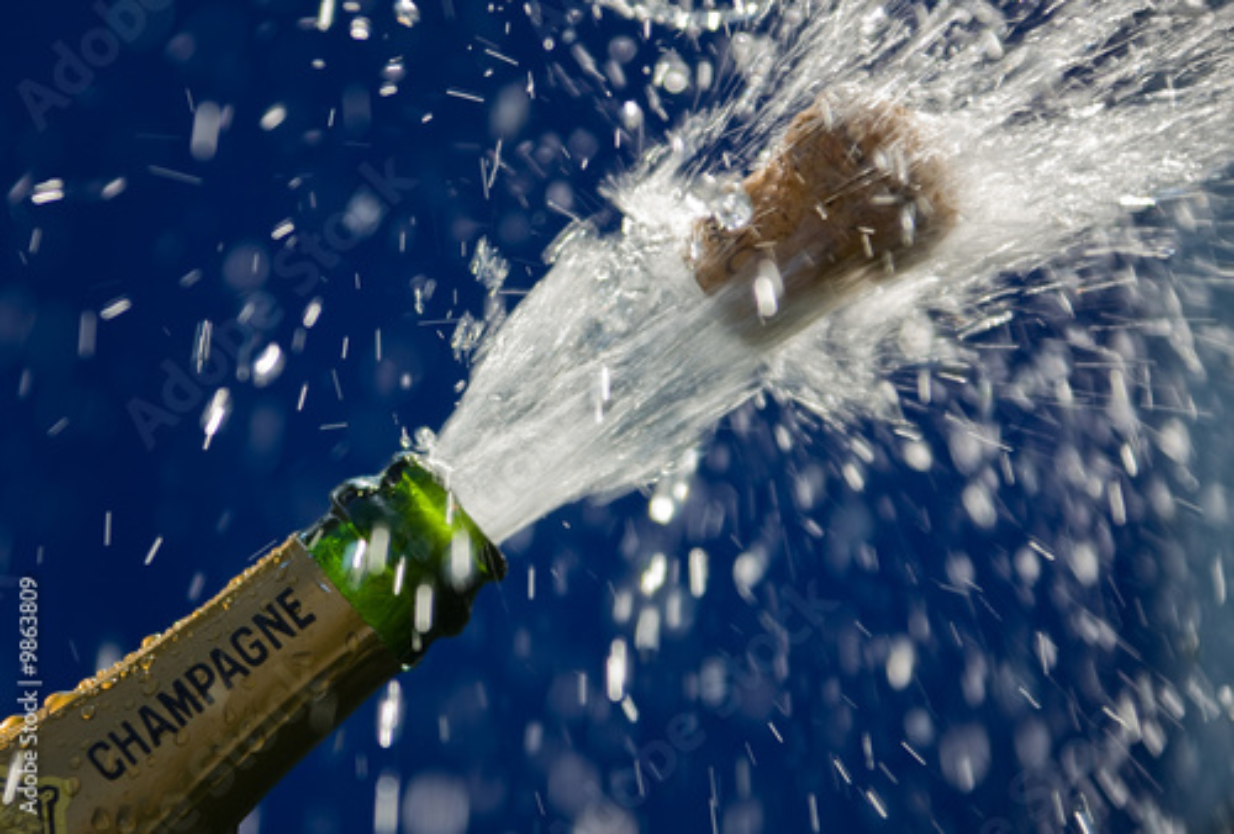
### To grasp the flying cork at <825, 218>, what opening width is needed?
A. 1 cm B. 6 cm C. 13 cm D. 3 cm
D.

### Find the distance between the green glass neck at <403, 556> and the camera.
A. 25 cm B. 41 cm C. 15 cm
A.

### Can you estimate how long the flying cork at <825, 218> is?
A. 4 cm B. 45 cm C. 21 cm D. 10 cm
A.

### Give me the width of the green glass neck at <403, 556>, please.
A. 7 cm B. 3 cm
B.

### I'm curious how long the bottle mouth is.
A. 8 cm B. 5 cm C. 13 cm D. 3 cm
D.

